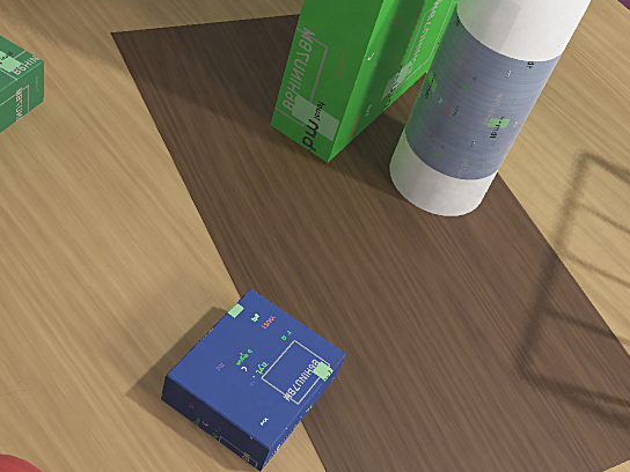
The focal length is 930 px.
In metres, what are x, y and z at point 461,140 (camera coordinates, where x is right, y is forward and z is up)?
(0.099, 0.627, 0.065)

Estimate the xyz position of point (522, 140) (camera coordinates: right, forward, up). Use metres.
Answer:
(0.172, 0.762, 0.079)

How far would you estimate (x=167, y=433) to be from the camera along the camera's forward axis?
0.525 meters

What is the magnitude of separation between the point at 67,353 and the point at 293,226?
0.179 metres

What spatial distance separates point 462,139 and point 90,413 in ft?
0.973

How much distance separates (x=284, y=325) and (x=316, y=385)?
4.3 centimetres

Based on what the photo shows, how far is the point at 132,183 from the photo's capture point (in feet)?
2.087

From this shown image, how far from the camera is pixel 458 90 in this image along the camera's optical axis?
0.604 metres

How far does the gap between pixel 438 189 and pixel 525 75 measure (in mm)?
115

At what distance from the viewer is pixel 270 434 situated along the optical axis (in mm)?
507

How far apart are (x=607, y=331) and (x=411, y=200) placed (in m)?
0.168

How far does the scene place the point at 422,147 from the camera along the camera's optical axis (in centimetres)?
65.1

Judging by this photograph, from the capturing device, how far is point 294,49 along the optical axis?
645 mm

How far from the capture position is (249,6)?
790 millimetres

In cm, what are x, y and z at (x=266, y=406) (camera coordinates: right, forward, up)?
(-2.7, 51.7, -9.5)

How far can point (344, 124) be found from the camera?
2.192 ft

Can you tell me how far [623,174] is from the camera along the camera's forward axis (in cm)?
76.5
